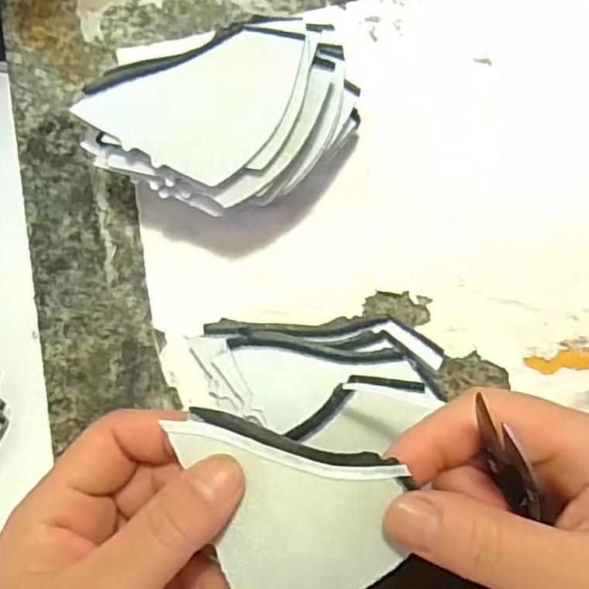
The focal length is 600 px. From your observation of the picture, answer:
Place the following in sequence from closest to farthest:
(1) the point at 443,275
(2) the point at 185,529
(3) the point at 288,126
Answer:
(2) the point at 185,529 < (3) the point at 288,126 < (1) the point at 443,275

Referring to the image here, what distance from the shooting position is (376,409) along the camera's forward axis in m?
0.255

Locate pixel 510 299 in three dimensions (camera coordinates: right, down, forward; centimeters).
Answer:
(10.0, 0.3, 28.3)

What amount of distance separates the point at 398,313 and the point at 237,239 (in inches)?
3.27

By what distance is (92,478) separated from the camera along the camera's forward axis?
0.205 meters

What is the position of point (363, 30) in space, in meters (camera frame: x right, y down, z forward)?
(0.034, -0.129, 0.301)

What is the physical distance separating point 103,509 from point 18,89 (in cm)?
21.0

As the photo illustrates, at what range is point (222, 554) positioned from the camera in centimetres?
20.3

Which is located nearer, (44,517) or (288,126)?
(44,517)

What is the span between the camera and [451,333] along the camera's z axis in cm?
28.0

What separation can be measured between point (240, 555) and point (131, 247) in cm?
15.2

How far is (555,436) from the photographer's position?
18.6 cm

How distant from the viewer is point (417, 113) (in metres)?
0.295

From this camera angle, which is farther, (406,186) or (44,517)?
(406,186)

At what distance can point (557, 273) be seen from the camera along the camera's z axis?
28.4 cm

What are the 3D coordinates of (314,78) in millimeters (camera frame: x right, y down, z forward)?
(8, -88, 250)

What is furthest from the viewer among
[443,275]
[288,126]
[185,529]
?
[443,275]

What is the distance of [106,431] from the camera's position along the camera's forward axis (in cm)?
20.8

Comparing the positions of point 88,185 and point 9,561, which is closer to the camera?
point 9,561

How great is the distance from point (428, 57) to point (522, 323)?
13.6 cm

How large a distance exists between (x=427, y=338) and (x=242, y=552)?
0.129 m

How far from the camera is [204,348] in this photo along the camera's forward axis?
272mm

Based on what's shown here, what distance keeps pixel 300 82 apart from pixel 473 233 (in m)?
0.107
